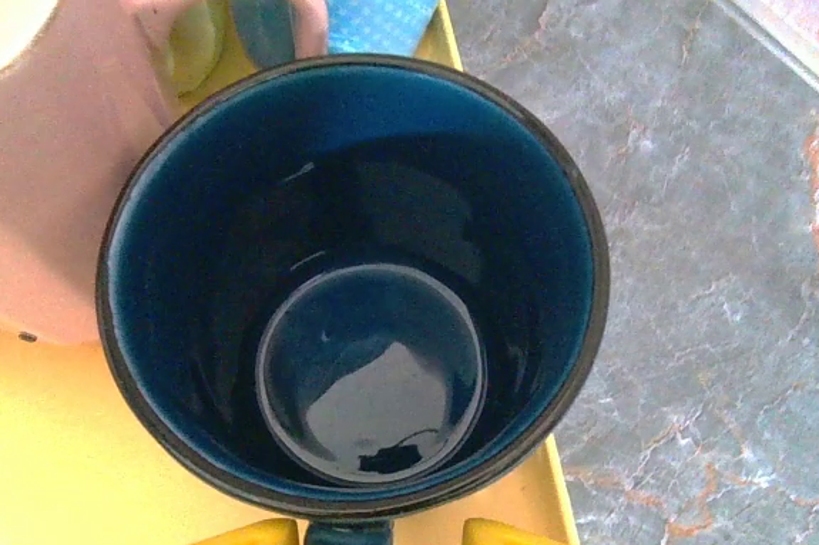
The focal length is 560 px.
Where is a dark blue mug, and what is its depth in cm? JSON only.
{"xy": [355, 276], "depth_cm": 16.2}
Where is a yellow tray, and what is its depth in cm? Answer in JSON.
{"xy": [49, 490], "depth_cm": 16.7}
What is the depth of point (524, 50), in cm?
22.4
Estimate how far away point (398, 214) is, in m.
0.144
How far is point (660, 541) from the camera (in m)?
0.163
